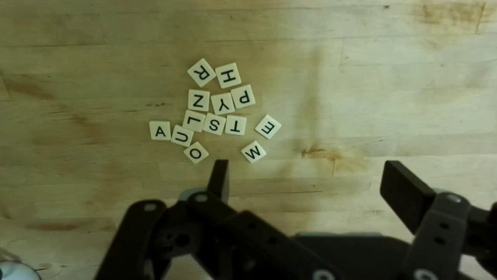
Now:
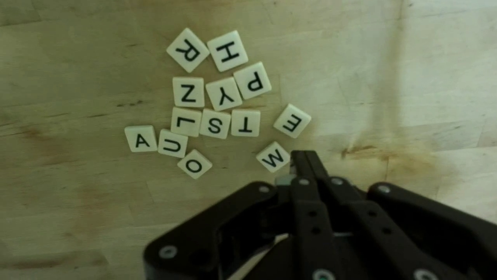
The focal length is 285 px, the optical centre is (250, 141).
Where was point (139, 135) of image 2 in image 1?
[159, 127]
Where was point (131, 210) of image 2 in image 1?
[142, 186]
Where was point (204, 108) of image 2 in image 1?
[208, 112]
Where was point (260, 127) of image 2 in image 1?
[245, 129]
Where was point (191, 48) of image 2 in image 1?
[204, 71]
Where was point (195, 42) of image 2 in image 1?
[207, 67]
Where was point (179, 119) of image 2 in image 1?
[189, 118]
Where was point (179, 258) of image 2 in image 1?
on the gripper
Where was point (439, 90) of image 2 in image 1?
[367, 113]
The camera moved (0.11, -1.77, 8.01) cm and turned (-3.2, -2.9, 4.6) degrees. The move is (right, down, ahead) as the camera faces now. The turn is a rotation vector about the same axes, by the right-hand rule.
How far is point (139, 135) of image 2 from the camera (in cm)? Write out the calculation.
Match in image 1: (159, 127)
Lens distortion: small
Corrected for the turn = (159, 127) rotated by (3.2, 2.9, -4.6) degrees = (173, 118)
Shift in x = 173 - 139 = 34 px
Pixels from centre = 173 - 250 = -77 px
Depth = (focal length * move right - pixels from centre * move ahead) / shift = (285 * 0.11 - (-77) * 8.01) / 34 = (31.35 - (-616.77)) / 34 = 648.12 / 34 = 19.1 cm
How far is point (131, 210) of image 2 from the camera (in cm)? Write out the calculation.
Match in image 1: (142, 186)
Lens distortion: small
Corrected for the turn = (142, 186) rotated by (3.2, 2.9, -4.6) degrees = (162, 177)
Shift in y = 177 - 210 = -33 px
Pixels from centre = 177 - 141 = 36 px
Depth = (focal length * move down - pixels from centre * move ahead) / shift = (285 * (-1.77) - 36 * 8.01) / (-33) = (-504.45 - 288.36) / (-33) = -792.81 / (-33) = 24.0 cm
